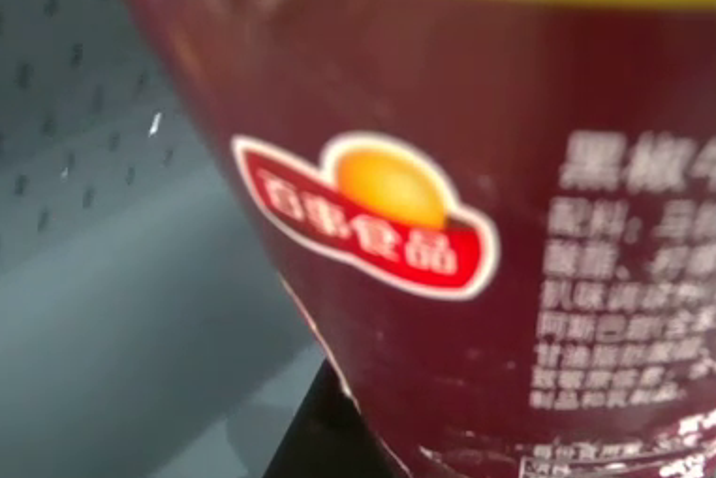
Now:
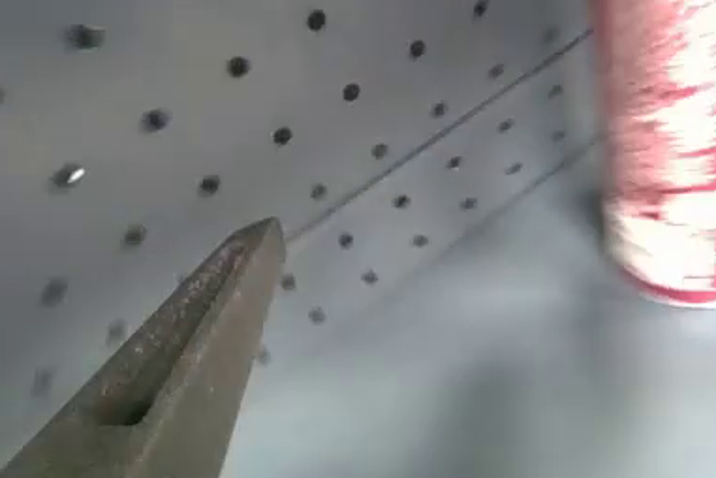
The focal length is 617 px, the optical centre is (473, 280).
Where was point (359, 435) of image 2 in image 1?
[125, 257]
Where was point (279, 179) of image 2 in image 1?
[74, 77]
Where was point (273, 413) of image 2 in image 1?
[56, 249]
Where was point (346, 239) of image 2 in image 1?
[118, 135]
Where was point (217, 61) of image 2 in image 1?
out of view
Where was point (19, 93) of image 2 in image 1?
out of view
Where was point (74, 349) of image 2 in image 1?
out of view
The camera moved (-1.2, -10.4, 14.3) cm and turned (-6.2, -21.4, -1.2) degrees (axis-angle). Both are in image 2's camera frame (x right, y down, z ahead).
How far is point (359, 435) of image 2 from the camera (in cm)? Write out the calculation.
In image 1: (125, 257)
Lens distortion: small
With the camera's turn undone = (125, 257) rotated by (6.2, 21.4, 1.2) degrees = (385, 192)
Parallax in y = 192 - 435 = -243 px
Pixels from centre = 192 - 280 = -88 px
Depth = (focal length * move down - pixels from centre * move ahead) / parallax = (617 * (-10.4) - (-88) * 14.3) / (-243) = (-6416.8 - (-1258.4)) / (-243) = -5158.4 / (-243) = 21.2 cm
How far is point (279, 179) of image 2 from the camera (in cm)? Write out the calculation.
In image 1: (74, 77)
Lens distortion: small
With the camera's turn undone = (74, 77) rotated by (6.2, 21.4, 1.2) degrees = (343, 30)
Parallax in y = 30 - 179 = -149 px
Pixels from centre = 30 - 280 = -250 px
Depth = (focal length * move down - pixels from centre * move ahead) / parallax = (617 * (-10.4) - (-250) * 14.3) / (-149) = (-6416.8 - (-3575)) / (-149) = -2841.8 / (-149) = 19.1 cm
